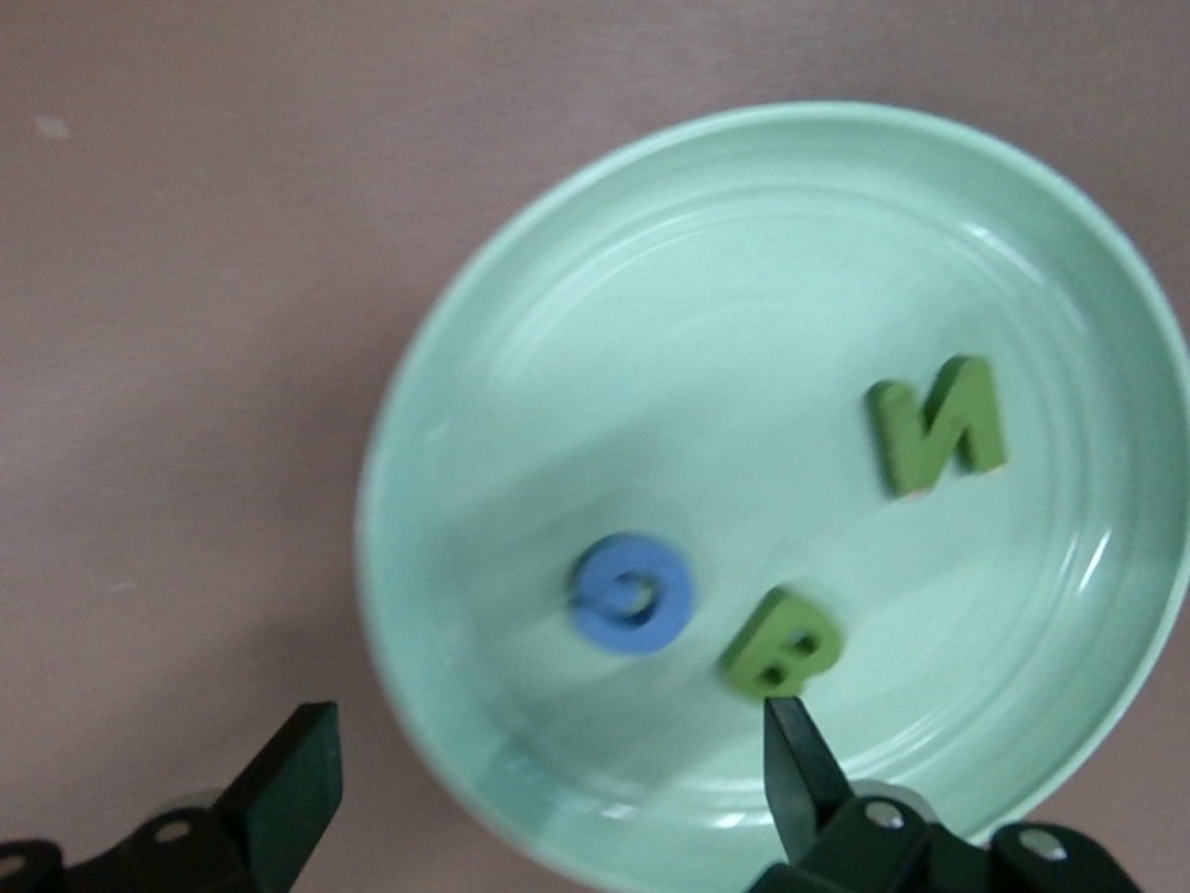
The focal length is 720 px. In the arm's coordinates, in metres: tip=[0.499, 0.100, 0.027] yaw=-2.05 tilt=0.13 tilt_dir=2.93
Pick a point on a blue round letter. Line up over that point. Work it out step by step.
Blue round letter: at (633, 596)
Where the gripper would land: (553, 650)
Gap right in the image: about 0.021 m
Gap up in the image: about 0.016 m
Image right, in the arm's axes = (cos(yaw), sin(yaw)) = (cos(-2.05), sin(-2.05)) = (-0.461, -0.887)
Image up, in the arm's axes = (-sin(yaw), cos(yaw)) = (0.887, -0.461)
Move = gap right * image right + gap up * image up = 0.021 * (-0.461, -0.887) + 0.016 * (0.887, -0.461) = (0.005, -0.026) m
Target = tip + move = (0.499, 0.100) + (0.005, -0.026) = (0.504, 0.074) m
Length of the move = sqrt(0.005^2 + (-0.026)^2) = 0.026 m
Lined up already (within 0.02 m)? 0.026 >= 0.02, so no
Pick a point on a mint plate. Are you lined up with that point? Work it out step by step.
Mint plate: at (780, 484)
Where the gripper would land: (553, 650)
Gap right in the image: about 0.060 m
Gap up in the image: about 0.043 m
Image right, in the arm's axes = (cos(yaw), sin(yaw)) = (cos(-2.05), sin(-2.05)) = (-0.461, -0.887)
Image up, in the arm's axes = (-sin(yaw), cos(yaw)) = (0.887, -0.461)
Move = gap right * image right + gap up * image up = 0.060 * (-0.461, -0.887) + 0.043 * (0.887, -0.461) = (0.010, -0.073) m
Target = tip + move = (0.499, 0.100) + (0.010, -0.073) = (0.509, 0.027) m
Length of the move = sqrt(0.010^2 + (-0.073)^2) = 0.074 m
Lined up (within 0.02 m)? 0.074 >= 0.02, so no
